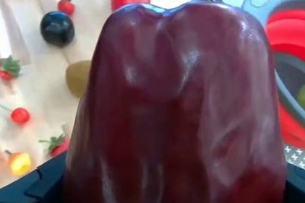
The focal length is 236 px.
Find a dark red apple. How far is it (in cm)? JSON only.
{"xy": [175, 112], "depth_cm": 6.0}
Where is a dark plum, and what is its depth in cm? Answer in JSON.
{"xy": [56, 26], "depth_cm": 39.7}
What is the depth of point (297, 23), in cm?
29.1
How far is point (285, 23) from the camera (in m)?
0.286
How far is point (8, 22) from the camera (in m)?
0.431
